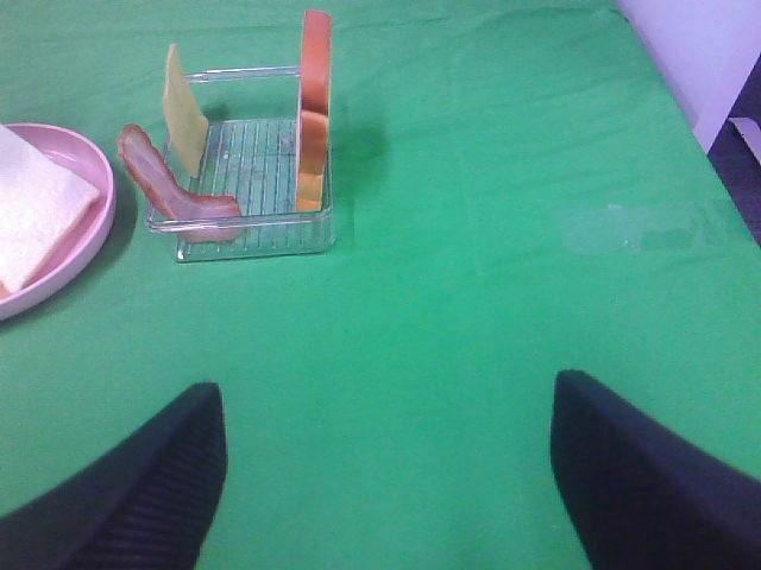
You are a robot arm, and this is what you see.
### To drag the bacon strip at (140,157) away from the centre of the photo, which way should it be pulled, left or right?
left

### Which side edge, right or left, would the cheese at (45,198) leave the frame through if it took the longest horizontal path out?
right

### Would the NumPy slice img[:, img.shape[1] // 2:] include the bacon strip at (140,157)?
no

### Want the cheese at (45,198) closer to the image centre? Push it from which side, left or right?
left

